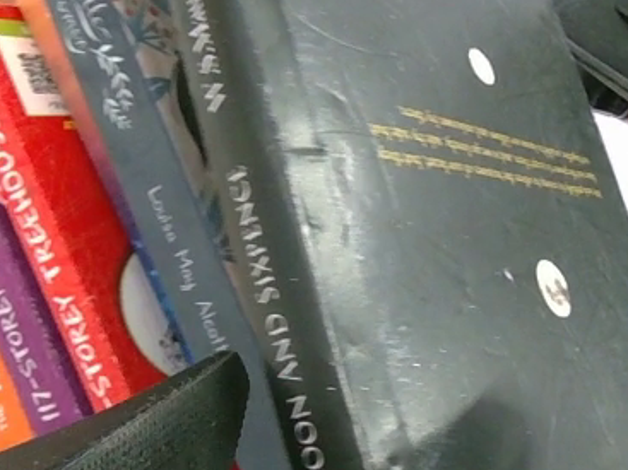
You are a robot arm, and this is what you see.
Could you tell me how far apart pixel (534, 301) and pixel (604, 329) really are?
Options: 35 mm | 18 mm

35 mm

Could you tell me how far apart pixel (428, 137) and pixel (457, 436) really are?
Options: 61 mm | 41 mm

61 mm

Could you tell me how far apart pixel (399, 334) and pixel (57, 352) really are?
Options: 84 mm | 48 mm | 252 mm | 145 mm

145 mm

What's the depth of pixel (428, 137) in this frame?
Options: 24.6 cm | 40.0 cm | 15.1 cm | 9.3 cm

15.1 cm

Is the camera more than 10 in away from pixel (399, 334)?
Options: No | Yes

No

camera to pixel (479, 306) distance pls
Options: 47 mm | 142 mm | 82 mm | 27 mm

142 mm

